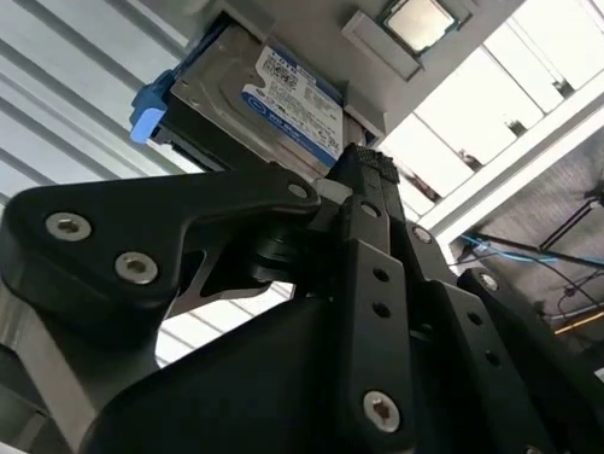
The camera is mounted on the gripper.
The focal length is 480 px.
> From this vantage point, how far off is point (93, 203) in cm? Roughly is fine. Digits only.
8
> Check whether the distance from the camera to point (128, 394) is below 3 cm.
Nope
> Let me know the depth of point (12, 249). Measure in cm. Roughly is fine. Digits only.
7
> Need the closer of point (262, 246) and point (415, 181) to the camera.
point (262, 246)
